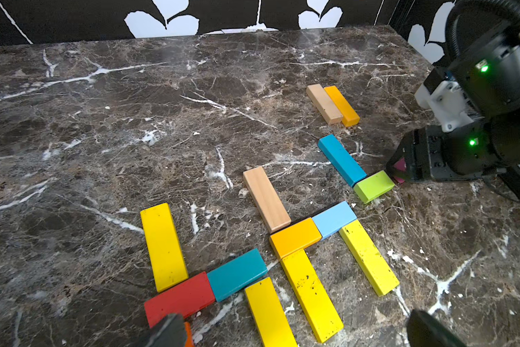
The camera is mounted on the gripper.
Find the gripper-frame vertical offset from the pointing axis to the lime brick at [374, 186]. Down by 6.6cm
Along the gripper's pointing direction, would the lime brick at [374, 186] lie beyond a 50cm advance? No
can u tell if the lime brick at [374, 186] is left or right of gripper right
